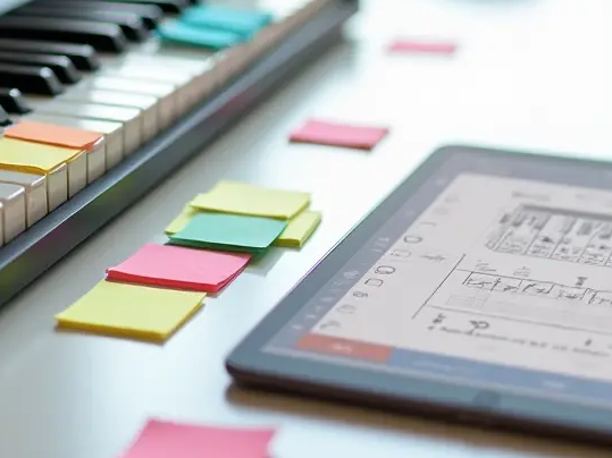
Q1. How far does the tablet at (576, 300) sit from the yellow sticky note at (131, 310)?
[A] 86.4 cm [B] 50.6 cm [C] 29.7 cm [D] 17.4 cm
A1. [D] 17.4 cm

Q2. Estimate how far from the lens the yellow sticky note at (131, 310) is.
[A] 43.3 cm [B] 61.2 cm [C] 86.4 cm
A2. [C] 86.4 cm

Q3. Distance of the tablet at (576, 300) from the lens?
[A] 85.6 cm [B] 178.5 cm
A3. [A] 85.6 cm

